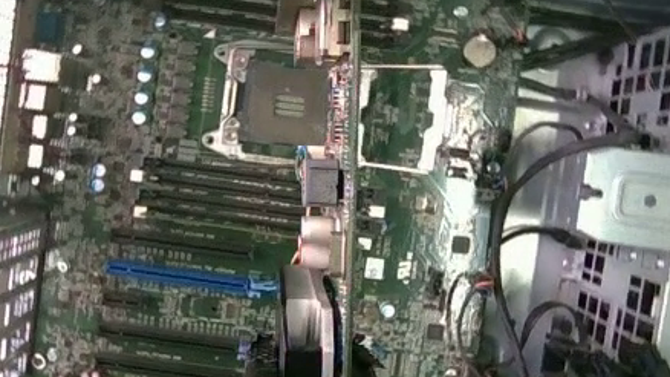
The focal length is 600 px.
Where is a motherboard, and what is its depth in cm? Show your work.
Position in the image: (178, 124)
Edge pixels: (20, 175), (485, 223)
Size in pixels = √((485 - 20)² + (223 - 175)²) = 467 px
Physical size ≈ 29.4 cm
Depth = focal length · physical size / size in pixels = 600 · 29.4 / 467 = 37.8 cm
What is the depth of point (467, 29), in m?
0.380
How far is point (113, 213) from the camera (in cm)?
38.4
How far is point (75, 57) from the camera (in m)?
0.380
